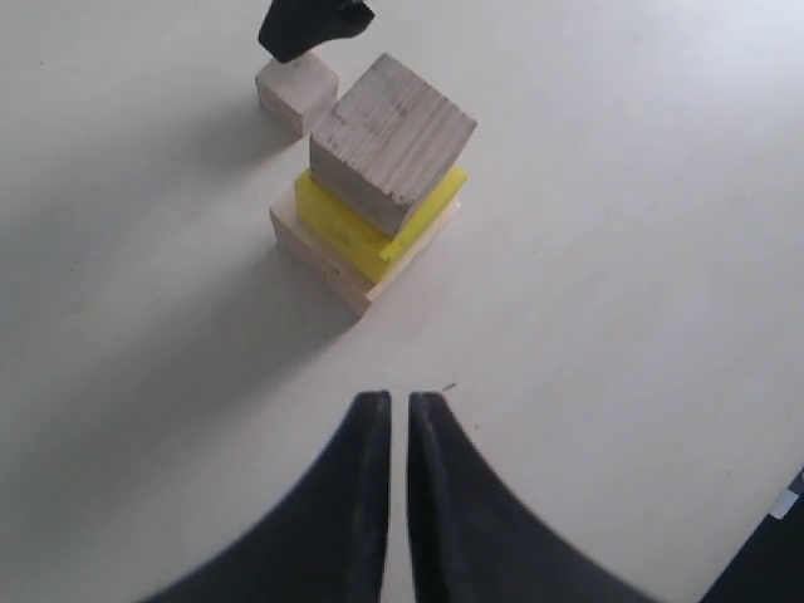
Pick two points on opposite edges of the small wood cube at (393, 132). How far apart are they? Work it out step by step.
Real size ≈ 6.3 cm
Endpoints: (340, 200), (430, 86)
Apparent size = √((430 − 340)² + (200 − 86)²) = 145 px
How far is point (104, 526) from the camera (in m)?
0.376
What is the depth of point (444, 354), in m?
0.422
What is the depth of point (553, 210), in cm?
45.3
